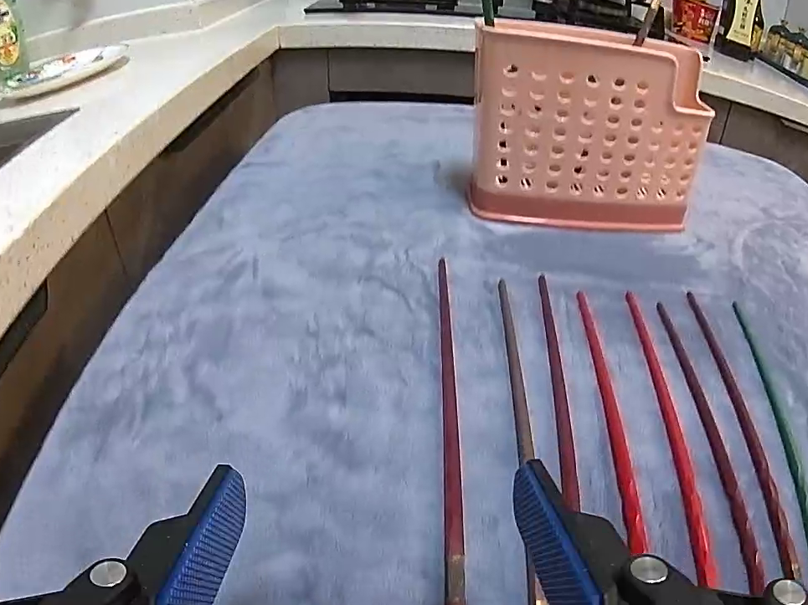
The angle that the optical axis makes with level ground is 40 deg.
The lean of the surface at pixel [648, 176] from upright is 0 deg.
